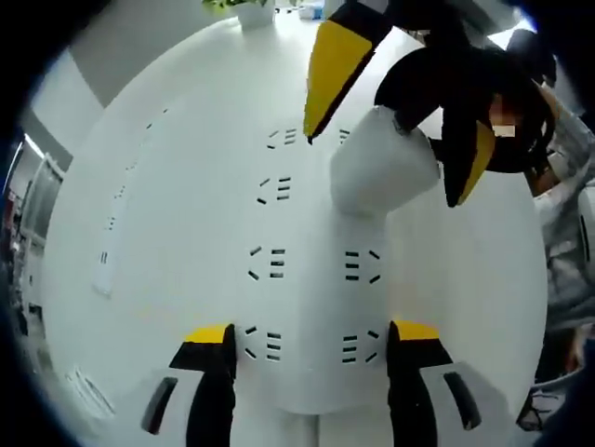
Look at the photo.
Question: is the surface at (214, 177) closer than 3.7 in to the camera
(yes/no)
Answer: no

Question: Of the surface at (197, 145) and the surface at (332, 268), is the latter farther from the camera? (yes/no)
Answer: no

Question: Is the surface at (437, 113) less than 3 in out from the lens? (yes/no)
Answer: no

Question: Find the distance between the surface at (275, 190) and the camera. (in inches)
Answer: 4.5

